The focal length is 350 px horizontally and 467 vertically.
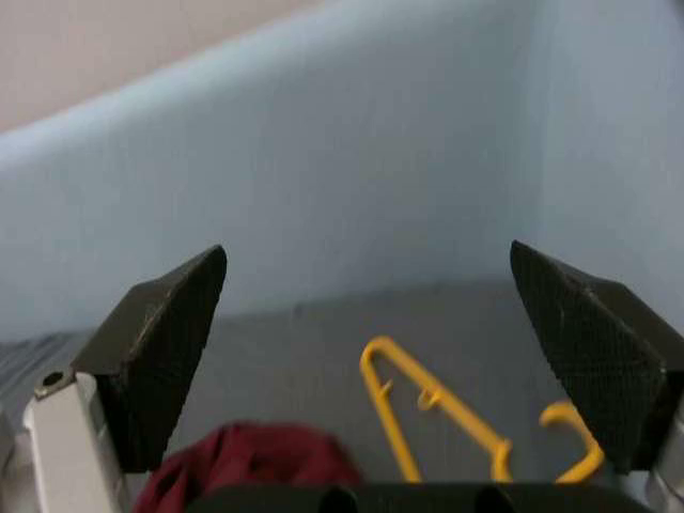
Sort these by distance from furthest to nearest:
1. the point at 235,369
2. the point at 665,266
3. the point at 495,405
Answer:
the point at 235,369, the point at 495,405, the point at 665,266

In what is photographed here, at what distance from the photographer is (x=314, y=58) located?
512mm

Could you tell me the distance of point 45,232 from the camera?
781mm

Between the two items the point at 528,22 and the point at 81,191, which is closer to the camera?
the point at 528,22

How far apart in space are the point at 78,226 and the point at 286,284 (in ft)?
1.568

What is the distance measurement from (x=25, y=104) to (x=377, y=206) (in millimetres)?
847

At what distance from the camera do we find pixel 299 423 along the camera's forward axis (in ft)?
1.520

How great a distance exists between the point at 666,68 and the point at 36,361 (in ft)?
3.531

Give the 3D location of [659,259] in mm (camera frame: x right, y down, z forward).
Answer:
(265, 1, 280)

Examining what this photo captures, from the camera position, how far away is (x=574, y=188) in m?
0.428

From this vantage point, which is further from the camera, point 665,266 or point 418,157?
point 418,157

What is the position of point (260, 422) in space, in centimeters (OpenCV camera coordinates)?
(-11.0, 17.3, 48.1)

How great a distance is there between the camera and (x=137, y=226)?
2.358 ft

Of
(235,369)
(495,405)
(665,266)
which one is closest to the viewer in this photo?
(665,266)

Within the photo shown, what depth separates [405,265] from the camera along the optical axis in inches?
25.23

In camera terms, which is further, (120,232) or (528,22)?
(120,232)

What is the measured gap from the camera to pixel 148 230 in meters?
0.719

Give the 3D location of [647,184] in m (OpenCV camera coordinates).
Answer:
(0.264, -0.047, 0.291)

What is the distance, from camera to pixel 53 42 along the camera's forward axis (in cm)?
70.9

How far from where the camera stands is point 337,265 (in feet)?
2.197

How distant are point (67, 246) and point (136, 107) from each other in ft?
1.216

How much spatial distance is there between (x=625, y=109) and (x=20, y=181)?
40.64 inches

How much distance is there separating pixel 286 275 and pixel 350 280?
0.130 meters
